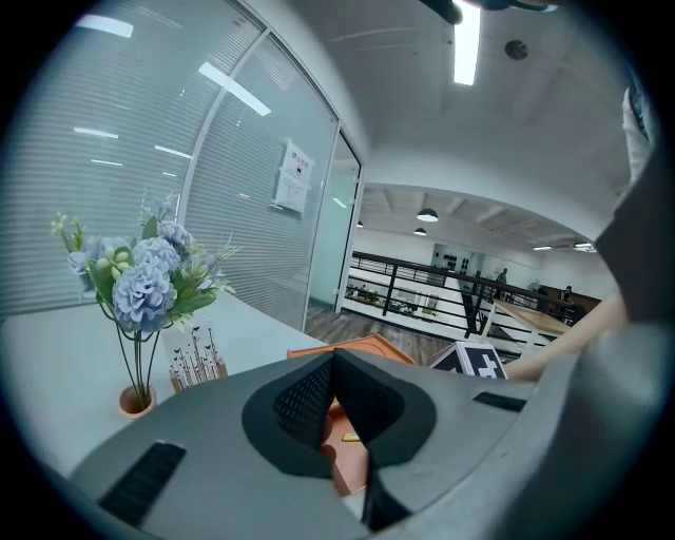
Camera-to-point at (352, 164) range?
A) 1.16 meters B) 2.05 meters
B
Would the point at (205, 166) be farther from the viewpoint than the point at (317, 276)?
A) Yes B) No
B
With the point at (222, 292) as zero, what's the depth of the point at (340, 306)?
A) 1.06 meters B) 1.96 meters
B
